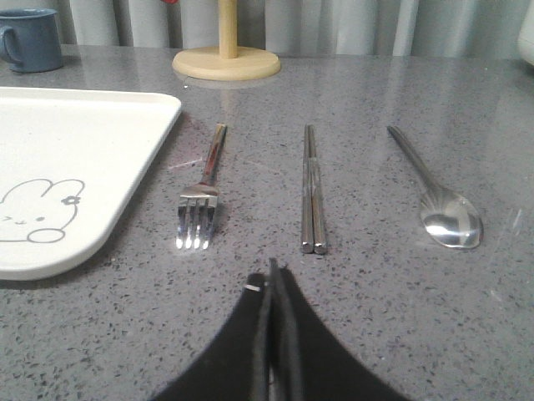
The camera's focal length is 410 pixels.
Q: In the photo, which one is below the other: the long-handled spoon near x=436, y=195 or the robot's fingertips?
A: the robot's fingertips
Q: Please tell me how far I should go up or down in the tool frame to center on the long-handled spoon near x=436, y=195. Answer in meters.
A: down 0.035 metres
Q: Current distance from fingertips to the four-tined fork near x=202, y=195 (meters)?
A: about 0.145 metres
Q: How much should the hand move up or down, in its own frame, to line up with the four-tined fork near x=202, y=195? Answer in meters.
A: down 0.021 metres
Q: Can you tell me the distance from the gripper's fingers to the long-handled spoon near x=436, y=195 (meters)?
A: about 0.213 metres
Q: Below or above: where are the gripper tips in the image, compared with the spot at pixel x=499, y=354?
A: above
